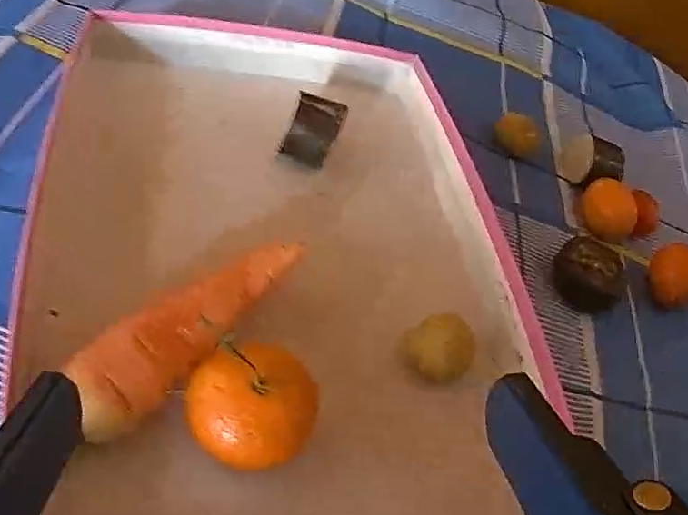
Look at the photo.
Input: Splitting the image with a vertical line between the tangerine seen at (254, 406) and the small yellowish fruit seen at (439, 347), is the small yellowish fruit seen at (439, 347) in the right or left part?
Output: right
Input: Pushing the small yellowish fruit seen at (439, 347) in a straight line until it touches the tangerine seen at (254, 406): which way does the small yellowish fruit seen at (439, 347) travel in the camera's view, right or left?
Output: left
